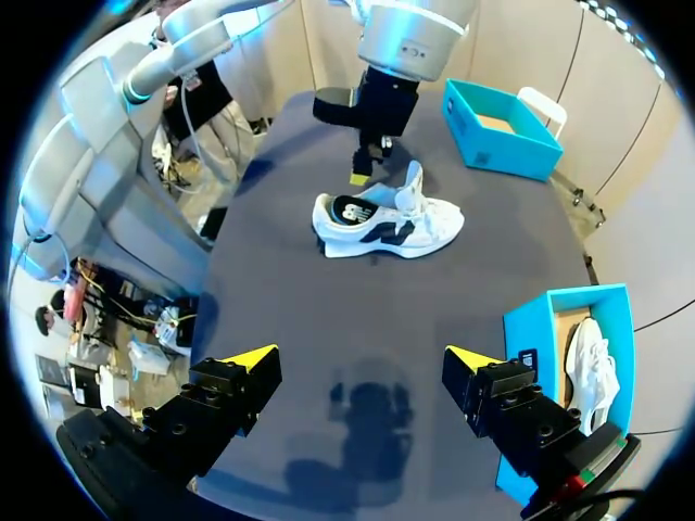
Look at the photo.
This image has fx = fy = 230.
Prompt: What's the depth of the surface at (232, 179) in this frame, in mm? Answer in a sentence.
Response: The surface at (232, 179) sits 1292 mm from the camera.

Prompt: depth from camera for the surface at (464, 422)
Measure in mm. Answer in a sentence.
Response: The surface at (464, 422) is at a depth of 304 mm.

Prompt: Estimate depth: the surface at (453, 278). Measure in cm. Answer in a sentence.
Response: The depth of the surface at (453, 278) is 41.7 cm.

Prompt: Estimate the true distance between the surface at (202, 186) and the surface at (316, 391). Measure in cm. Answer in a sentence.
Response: The straight-line distance between the surface at (202, 186) and the surface at (316, 391) is 226.6 cm.

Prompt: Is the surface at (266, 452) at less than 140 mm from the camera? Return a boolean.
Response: false

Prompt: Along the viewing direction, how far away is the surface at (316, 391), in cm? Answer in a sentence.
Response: In camera coordinates, the surface at (316, 391) has a depth of 34.4 cm.

